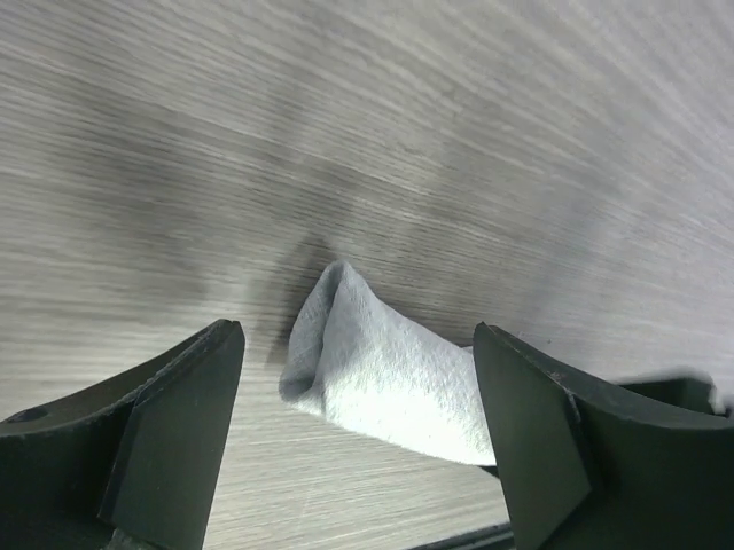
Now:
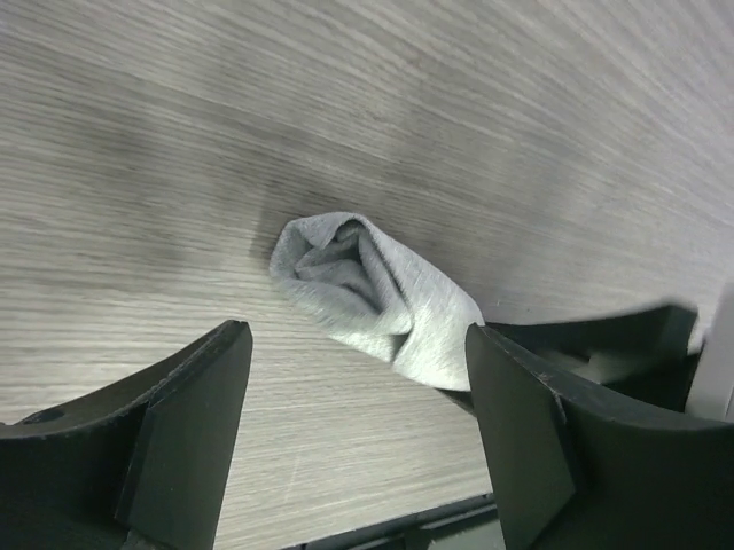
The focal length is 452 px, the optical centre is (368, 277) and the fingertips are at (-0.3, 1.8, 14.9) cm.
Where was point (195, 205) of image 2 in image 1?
[220, 237]
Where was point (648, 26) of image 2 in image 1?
[685, 58]
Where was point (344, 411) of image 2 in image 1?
[360, 443]
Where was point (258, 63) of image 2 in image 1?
[291, 95]
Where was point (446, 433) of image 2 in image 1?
[461, 465]
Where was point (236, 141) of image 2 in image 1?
[265, 173]
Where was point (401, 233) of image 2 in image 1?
[427, 265]
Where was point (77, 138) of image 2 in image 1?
[105, 170]
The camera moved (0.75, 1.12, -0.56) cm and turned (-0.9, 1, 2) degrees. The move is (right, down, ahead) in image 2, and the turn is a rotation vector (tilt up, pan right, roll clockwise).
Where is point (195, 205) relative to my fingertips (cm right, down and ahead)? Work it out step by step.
Match in image 1: (220, 237)
Lens distortion: small
Without the rotation = (220, 237) rotated by (0.9, -1, -2) degrees = (210, 235)
Disparity in y = 235 - 205 = 30 px
Pixels from centre = 235 - 277 = -42 px
Depth = (focal length · move down - pixels from centre · move ahead) / disparity = (452 · 1.12 - (-42) · (-0.56)) / 30 = (506.24 - 23.52) / 30 = 482.72 / 30 = 16.1 cm
Right of the camera = (x - centre x) · depth / focal length = (195 - 368) · 16.1 / 452 = -6.2 cm
Down from the camera = (y - centre y) · depth / focal length = (205 - 277) · 16.1 / 452 = -2.6 cm
Offset = (right, down, depth) - fingertips = (-6.2, -2.6, 16.1) - (-0.3, 1.8, 14.9) = (-5.9, -4.4, 1.2) cm
Between the fingers? no
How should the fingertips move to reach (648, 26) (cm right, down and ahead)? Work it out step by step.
Match in image 1: (685, 58)
Lens distortion: small
Without the rotation = (685, 58) rotated by (0.9, -1, -2) degrees = (668, 41)
Disparity in x = 668 - 648 = 20 px
Pixels from centre = 668 - 368 = 300 px
Depth = (focal length · move right - pixels from centre · move ahead) / disparity = (452 · 0.75 - 300 · (-0.56)) / 20 = (339 - (-168)) / 20 = 507 / 20 = 25.4 cm
Right of the camera ≈ 16.0 cm
Down from the camera ≈ -14.3 cm
Offset = (right, down, depth) - fingertips = (16.0, -14.3, 25.4) - (-0.3, 1.8, 14.9) = (16.3, -16.1, 10.5) cm
Between the fingers? no
